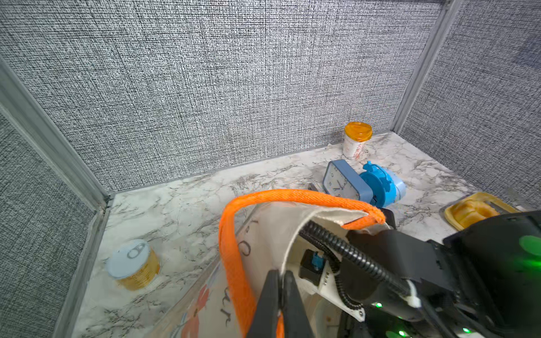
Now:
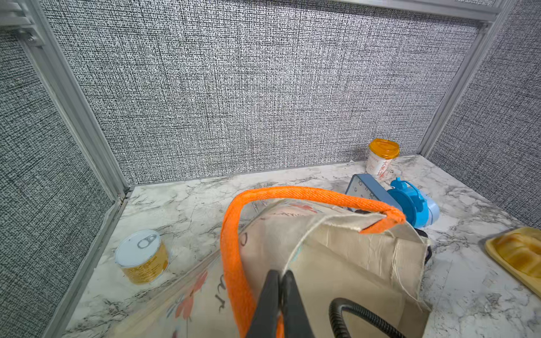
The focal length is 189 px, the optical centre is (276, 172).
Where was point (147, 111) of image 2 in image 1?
[115, 118]
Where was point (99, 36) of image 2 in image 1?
[46, 43]
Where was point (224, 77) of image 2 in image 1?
[193, 74]
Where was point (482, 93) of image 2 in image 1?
[446, 69]
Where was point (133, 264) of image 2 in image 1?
[126, 274]
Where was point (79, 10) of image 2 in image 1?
[18, 16]
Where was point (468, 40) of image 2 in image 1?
[432, 16]
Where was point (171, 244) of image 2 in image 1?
[161, 248]
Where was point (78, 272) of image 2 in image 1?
[71, 286]
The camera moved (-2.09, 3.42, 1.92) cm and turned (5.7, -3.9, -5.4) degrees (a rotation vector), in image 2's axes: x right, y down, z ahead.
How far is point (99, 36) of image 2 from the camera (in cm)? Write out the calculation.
In image 1: (46, 43)
Lens distortion: small, but non-square pixels can throw off triangulation
Depth by eye: about 40.2 cm
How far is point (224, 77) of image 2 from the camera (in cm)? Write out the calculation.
In image 1: (193, 74)
Lens distortion: small, but non-square pixels can throw off triangulation
Depth by eye: about 50.7 cm
